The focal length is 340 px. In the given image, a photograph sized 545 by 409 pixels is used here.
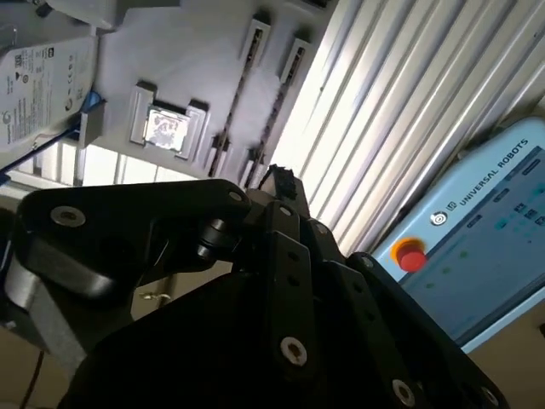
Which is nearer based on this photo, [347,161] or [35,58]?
[35,58]

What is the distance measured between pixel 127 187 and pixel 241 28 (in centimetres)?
23.0

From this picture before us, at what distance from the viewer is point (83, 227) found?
0.236 feet

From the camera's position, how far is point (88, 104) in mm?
289

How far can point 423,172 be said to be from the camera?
1.170 feet

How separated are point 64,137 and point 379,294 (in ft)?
0.92

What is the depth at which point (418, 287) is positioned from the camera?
15.92 inches

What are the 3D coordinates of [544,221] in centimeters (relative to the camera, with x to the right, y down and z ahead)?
(29.3, 2.0, 35.8)

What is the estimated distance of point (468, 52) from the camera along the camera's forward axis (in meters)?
0.29

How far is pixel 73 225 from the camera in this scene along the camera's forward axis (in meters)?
0.07

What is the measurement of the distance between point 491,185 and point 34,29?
0.39 m

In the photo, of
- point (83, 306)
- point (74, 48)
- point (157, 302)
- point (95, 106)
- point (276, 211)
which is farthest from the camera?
point (157, 302)

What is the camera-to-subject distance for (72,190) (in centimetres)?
8.0

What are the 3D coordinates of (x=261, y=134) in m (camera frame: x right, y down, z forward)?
(-0.010, -0.066, 0.322)

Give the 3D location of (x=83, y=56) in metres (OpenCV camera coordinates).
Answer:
(-0.144, -0.113, 0.255)

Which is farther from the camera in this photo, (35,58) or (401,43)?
(401,43)

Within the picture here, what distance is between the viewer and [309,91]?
30.9 cm

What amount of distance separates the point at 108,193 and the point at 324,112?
0.27 metres

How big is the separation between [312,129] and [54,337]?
294 millimetres

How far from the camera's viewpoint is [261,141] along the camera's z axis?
1.065 feet

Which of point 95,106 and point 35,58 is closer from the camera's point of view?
point 35,58

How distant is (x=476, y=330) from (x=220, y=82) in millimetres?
449

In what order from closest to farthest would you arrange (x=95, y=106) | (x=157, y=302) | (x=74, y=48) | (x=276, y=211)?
(x=276, y=211), (x=74, y=48), (x=95, y=106), (x=157, y=302)
